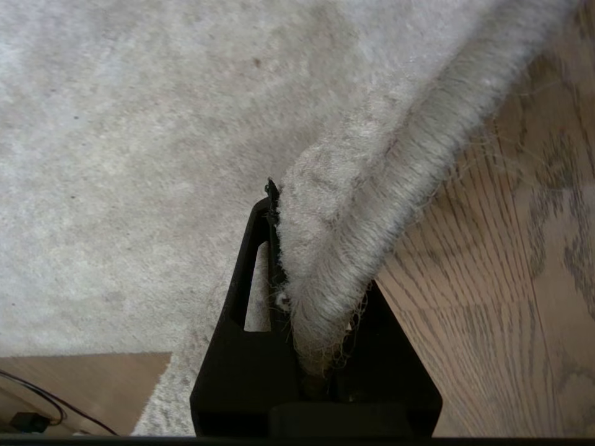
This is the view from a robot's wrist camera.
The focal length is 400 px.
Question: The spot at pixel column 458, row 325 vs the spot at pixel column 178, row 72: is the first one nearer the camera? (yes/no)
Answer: no

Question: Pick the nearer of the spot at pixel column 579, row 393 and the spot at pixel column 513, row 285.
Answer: the spot at pixel column 513, row 285

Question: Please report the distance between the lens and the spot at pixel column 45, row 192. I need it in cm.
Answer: 36.7 centimetres

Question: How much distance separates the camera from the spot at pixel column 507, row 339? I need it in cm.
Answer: 35.1 centimetres

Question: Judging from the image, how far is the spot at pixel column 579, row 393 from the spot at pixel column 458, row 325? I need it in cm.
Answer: 12.1 centimetres

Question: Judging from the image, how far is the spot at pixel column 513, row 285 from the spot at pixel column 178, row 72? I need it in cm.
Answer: 28.2 centimetres

